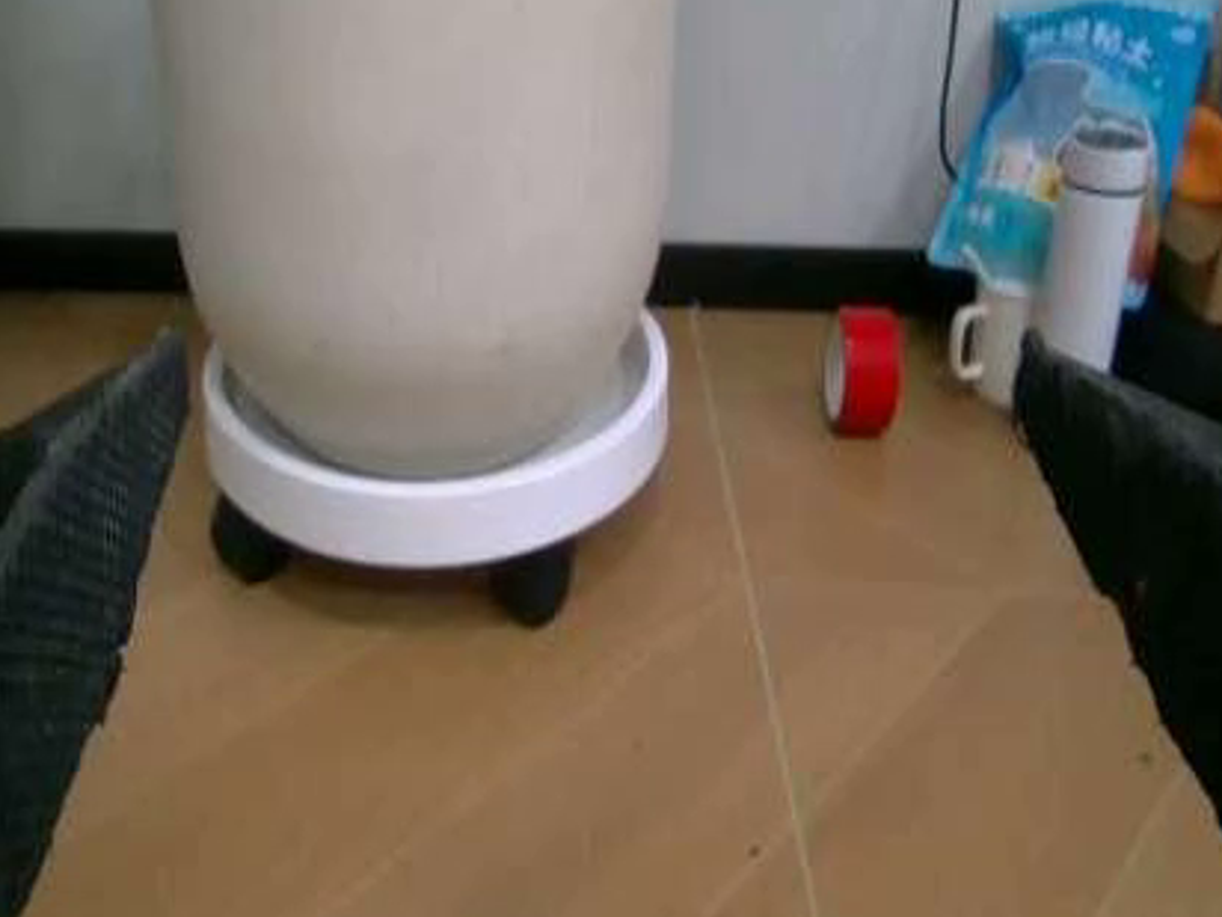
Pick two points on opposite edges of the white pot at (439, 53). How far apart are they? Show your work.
Actual span ~ 34.0 cm
Opposite edges: (164, 53), (671, 53)
Apparent span = 671 - 164 = 507 px
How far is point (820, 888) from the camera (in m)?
0.542
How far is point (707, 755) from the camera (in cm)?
61.9
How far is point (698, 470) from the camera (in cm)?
87.4
